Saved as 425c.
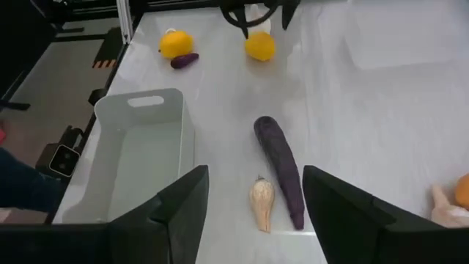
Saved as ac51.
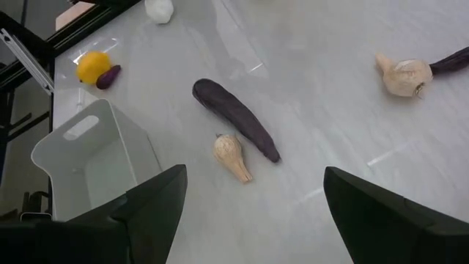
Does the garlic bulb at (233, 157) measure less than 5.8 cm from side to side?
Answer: Yes.
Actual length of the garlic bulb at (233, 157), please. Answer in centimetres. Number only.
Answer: 5.9
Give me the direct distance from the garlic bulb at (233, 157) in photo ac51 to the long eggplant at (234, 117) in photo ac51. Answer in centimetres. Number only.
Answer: 5.3
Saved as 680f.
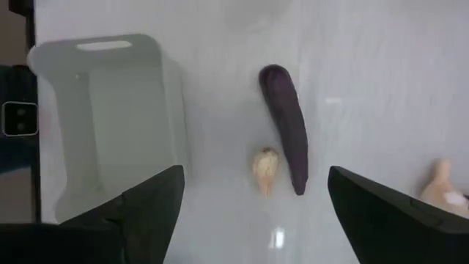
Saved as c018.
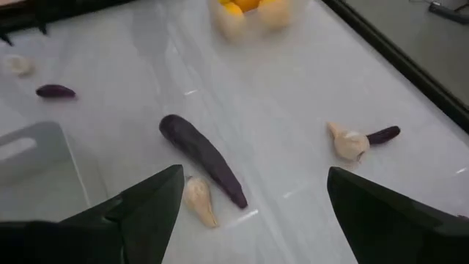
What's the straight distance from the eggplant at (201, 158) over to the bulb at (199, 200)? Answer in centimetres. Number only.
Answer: 5.5
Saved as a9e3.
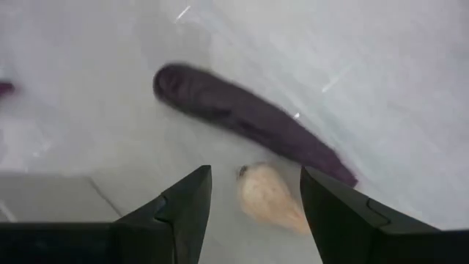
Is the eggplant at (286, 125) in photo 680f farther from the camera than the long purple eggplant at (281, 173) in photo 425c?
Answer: No.
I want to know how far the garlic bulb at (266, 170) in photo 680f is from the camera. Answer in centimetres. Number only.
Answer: 28.3
